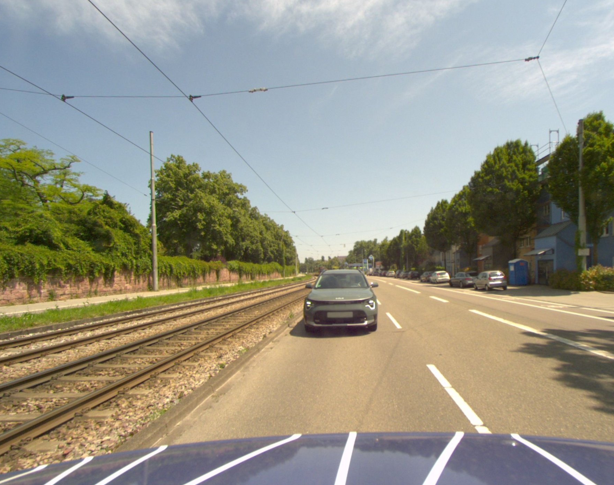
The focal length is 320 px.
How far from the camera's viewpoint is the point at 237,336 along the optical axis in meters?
8.55

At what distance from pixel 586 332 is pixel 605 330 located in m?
0.93

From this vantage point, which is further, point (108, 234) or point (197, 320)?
point (108, 234)

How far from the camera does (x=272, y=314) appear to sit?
12169 millimetres

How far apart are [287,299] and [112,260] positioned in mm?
10633

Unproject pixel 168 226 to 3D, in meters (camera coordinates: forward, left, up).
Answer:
(42.51, 16.61, 1.67)

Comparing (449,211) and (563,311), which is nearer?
(563,311)

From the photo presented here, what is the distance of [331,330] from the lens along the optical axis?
273 inches

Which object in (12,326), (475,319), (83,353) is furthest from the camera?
(12,326)

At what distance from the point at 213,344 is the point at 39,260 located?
44.1 ft

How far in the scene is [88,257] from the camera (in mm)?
19255

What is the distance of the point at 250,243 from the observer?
62076 millimetres

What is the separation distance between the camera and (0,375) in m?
6.13

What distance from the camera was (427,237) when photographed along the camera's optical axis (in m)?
50.0

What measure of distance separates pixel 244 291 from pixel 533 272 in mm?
27396

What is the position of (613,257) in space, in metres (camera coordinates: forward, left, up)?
(18.73, -21.07, -0.94)

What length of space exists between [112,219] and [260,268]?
34305mm

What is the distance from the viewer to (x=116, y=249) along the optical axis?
71.1 feet

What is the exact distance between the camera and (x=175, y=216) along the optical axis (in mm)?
39201

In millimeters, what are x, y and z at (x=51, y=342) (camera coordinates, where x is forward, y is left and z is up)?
(8865, 6358, -2597)

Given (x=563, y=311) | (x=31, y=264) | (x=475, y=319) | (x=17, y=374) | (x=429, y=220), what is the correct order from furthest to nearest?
1. (x=429, y=220)
2. (x=31, y=264)
3. (x=563, y=311)
4. (x=475, y=319)
5. (x=17, y=374)

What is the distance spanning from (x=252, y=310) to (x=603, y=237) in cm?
2440

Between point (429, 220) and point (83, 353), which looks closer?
point (83, 353)
